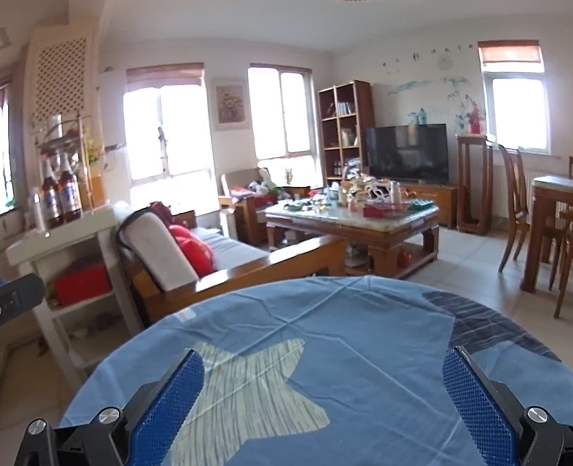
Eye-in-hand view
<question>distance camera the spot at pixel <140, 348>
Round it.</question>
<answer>36 cm.</answer>
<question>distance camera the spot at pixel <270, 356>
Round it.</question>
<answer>32 cm.</answer>
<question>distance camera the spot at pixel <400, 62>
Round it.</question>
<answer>355 cm.</answer>
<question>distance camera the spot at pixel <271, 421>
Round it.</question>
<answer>22 cm.</answer>
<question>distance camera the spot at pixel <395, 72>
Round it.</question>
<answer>367 cm.</answer>
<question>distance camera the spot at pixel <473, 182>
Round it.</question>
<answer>297 cm.</answer>
